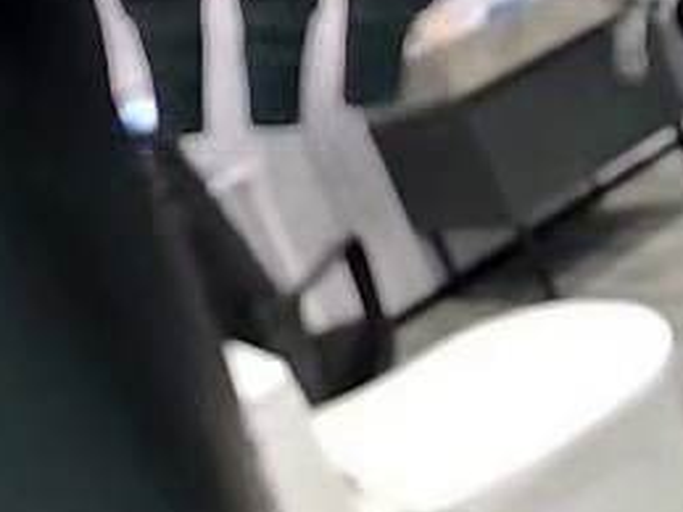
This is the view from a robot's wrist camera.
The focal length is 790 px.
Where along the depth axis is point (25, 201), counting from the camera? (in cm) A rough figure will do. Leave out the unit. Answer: 7
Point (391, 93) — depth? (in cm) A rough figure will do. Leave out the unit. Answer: 12
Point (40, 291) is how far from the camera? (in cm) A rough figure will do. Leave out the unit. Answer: 7
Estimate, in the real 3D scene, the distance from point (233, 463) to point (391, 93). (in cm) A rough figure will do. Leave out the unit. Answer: 6
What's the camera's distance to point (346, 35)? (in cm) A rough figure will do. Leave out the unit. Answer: 10
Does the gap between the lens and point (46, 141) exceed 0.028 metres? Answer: Yes.
